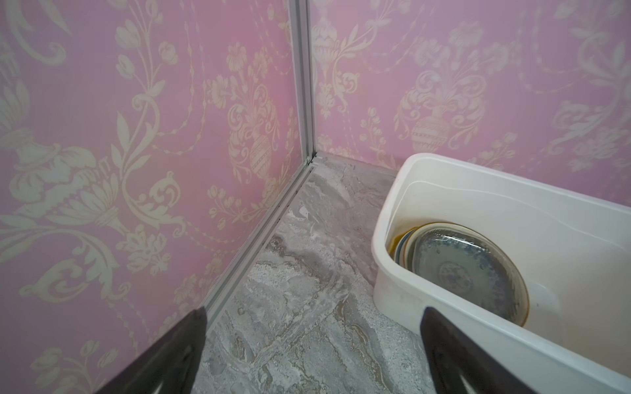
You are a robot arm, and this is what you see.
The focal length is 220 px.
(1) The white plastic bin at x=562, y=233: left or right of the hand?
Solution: For the white plastic bin at x=562, y=233, it's right.
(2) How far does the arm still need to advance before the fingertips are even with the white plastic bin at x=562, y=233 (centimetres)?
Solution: About 20.8cm, forward only.
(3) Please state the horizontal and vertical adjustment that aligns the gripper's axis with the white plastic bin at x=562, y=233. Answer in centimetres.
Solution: Move 38.1cm to the right and 11.3cm down.
